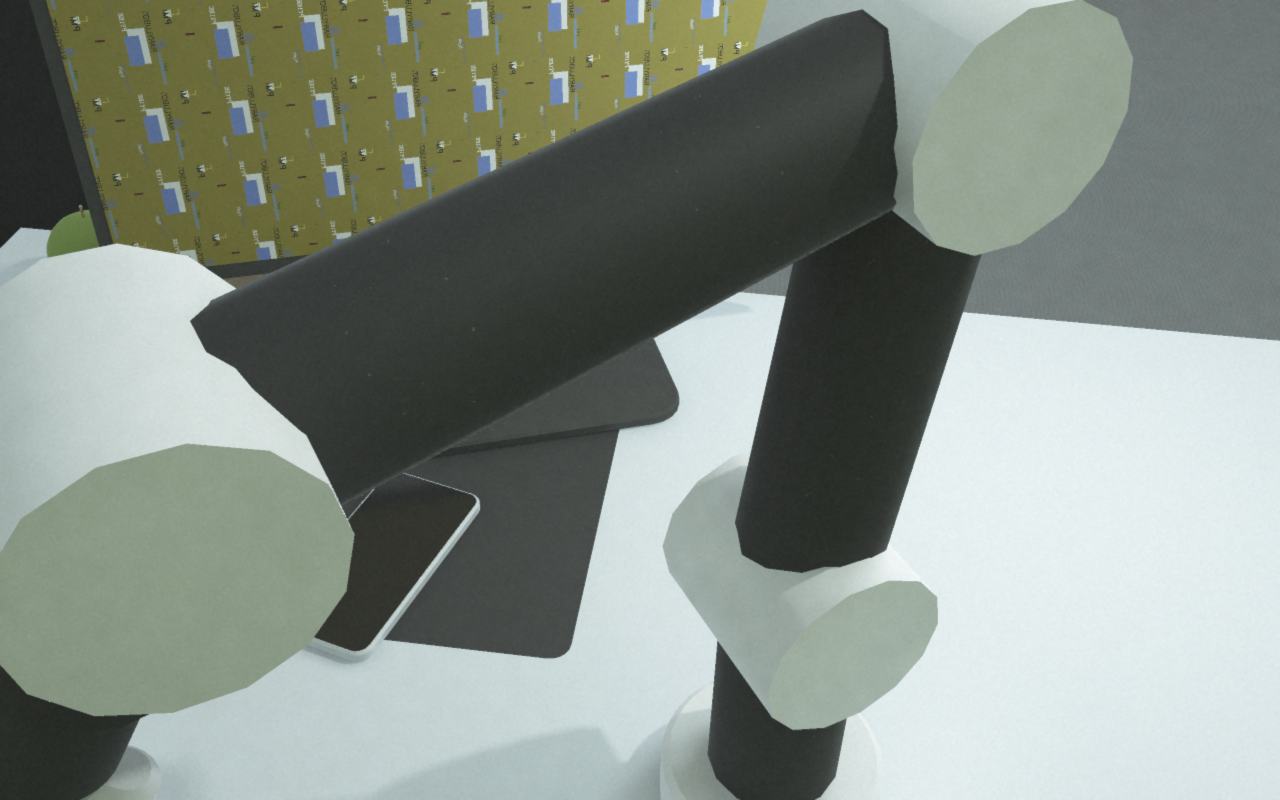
**Depth to the phone at pixel (x=393, y=559), please. [centimeters]**
Around 81.2 centimetres.

**How far does the surface at (x=725, y=353) lie from the point of view of this shot in centimeters?**
Around 100.7 centimetres.

**If I'm looking through this camera, how far away is the surface at (x=905, y=661) in centimeters?**
The surface at (x=905, y=661) sits about 58.0 centimetres away.

**Camera distance of the surface at (x=1125, y=474) in centimeters?**
I'd estimate 90.3 centimetres.

**I need to know which is nearer the camera, the surface at (x=83, y=741) or the surface at (x=471, y=86).**
The surface at (x=83, y=741) is in front.

**Range to the surface at (x=875, y=706) in centimeters?**
Somewhere near 74.0 centimetres.

**Camera-to-surface at (x=186, y=145) range in centimeters?**
Close to 79.9 centimetres.

